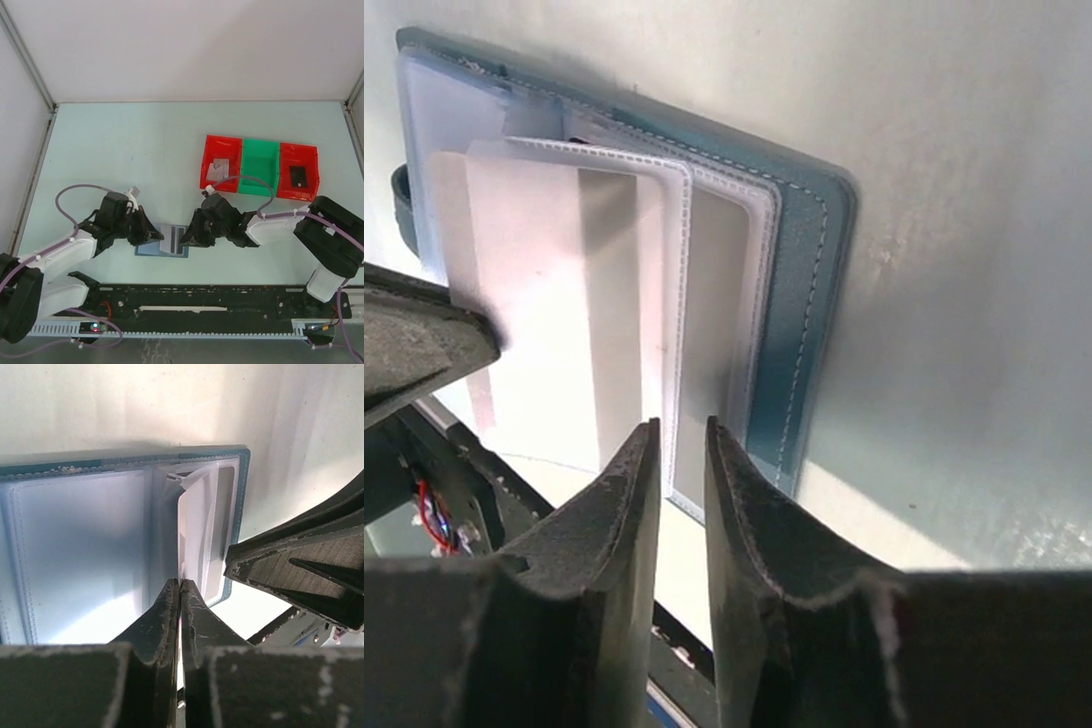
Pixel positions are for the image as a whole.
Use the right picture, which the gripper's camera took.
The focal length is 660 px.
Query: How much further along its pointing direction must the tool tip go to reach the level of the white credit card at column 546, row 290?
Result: 1.1 inches.
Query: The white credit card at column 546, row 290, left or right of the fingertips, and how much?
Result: 1.2 inches to the left.
